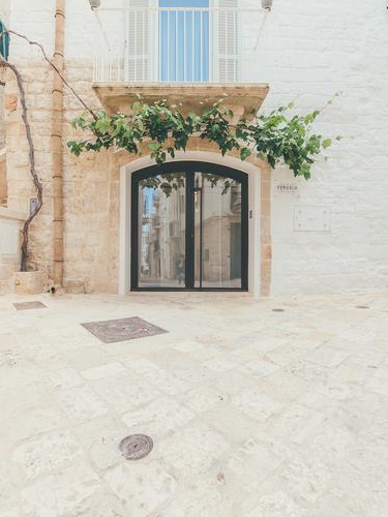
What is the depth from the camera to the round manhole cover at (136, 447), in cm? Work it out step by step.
Edge pixels: (118, 447), (153, 447)
True size parallel to the image plane: about 15.9 cm
Size in the image = 153 - 118 = 35 px
Focal length: about 310 px
Depth = focal length * true size / size in the image = 310 * 15.9 / 35 = 140.8 cm
